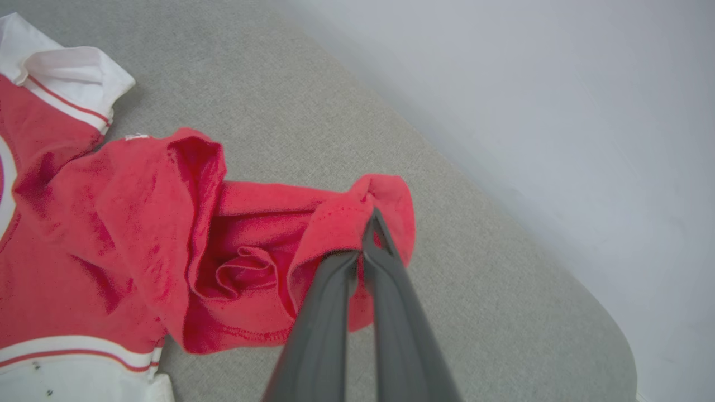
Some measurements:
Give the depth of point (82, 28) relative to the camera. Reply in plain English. The depth of point (82, 28) is 0.282 m.
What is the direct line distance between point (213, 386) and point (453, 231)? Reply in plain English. Measured point to point, point (213, 386) and point (453, 231) are 0.272 m apart.
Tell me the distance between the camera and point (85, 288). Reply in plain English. The range from the camera to point (85, 288) is 0.197 m.
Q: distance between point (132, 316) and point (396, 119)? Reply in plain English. The estimated distance from point (396, 119) to point (132, 316) is 0.343 m.
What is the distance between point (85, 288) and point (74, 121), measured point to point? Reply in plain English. The estimated distance from point (74, 121) to point (85, 288) is 0.147 m.
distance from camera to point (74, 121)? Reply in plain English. The scene depth at point (74, 121) is 0.230 m.
